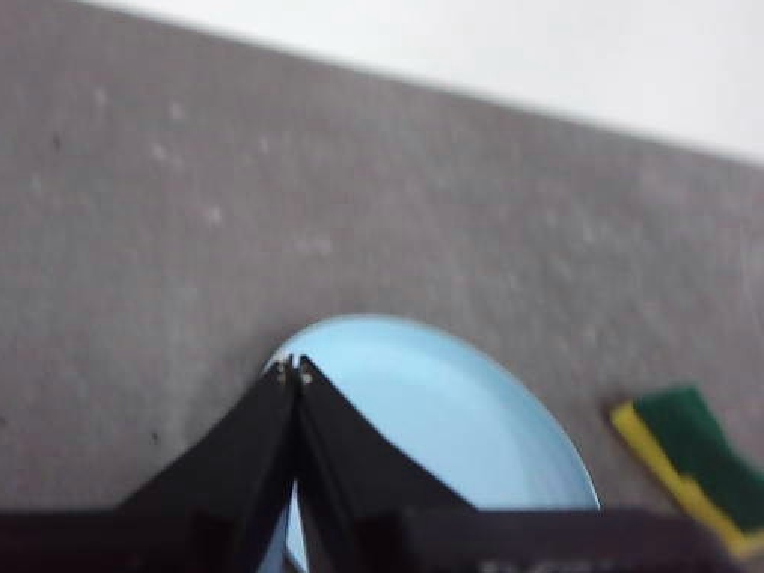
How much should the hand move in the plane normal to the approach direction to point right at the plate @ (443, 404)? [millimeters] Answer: 94 millimeters right, 174 millimeters down.
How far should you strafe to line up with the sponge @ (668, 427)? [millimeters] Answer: 243 millimeters right.
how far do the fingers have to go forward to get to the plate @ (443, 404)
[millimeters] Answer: ~249 millimeters.
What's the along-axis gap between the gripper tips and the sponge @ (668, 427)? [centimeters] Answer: ~26.0 centimeters.
